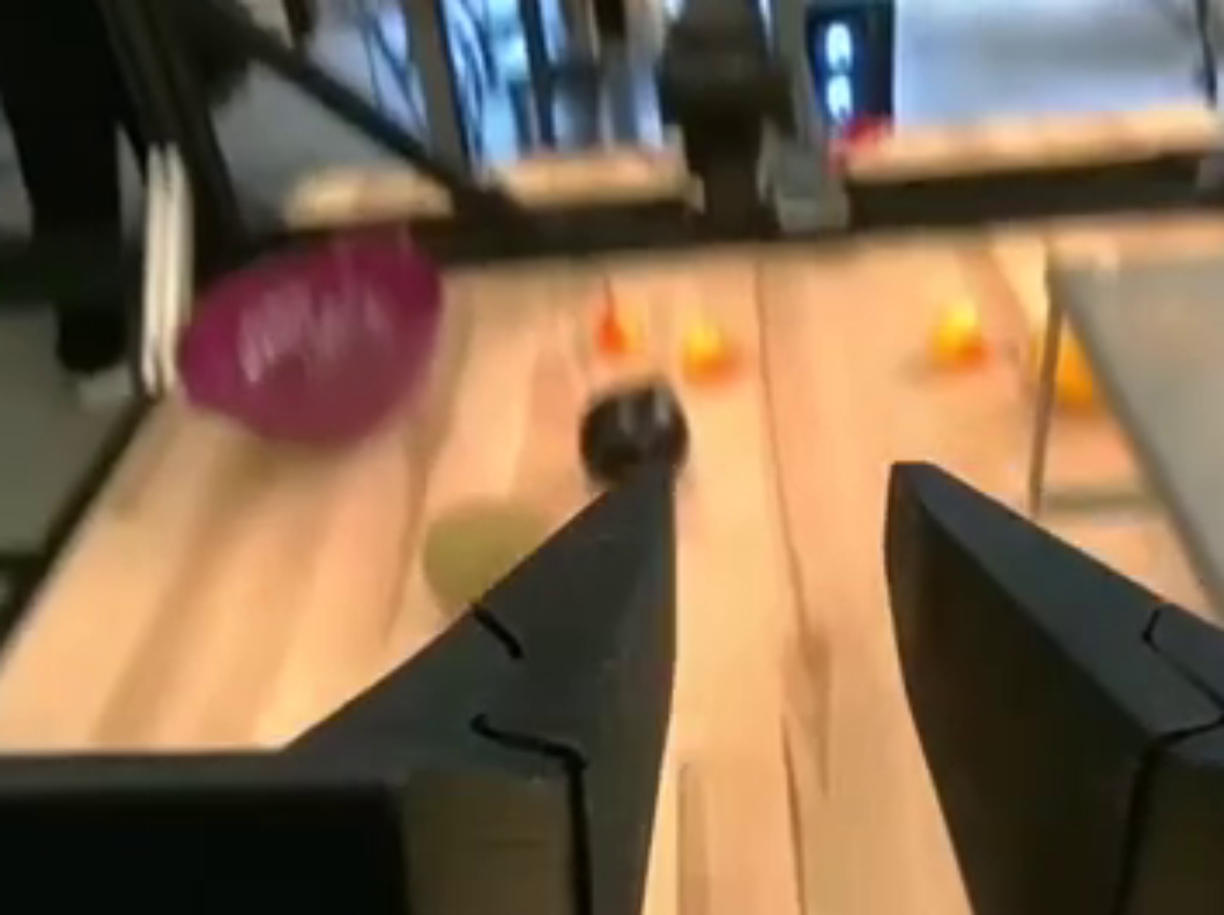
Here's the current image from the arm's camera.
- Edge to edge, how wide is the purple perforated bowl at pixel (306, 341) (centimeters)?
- 14.0 centimeters
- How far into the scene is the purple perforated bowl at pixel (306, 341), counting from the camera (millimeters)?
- 669 millimeters
